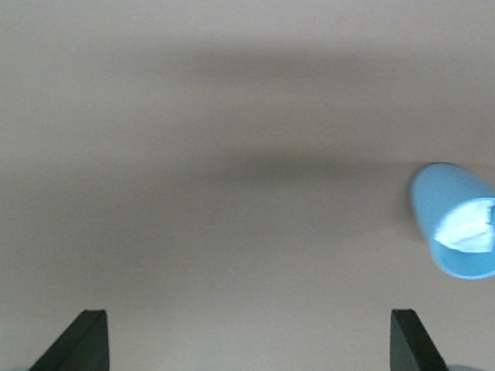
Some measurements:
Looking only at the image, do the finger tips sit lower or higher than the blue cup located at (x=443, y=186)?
Lower.

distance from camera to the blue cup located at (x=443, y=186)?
Around 43.2 cm.

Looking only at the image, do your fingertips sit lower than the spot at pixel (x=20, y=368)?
No.

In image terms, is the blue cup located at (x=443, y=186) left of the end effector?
No.

